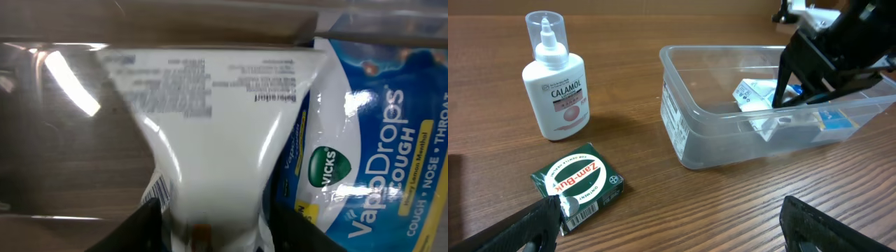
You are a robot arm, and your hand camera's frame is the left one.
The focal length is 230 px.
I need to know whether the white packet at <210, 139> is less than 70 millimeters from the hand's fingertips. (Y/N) Y.
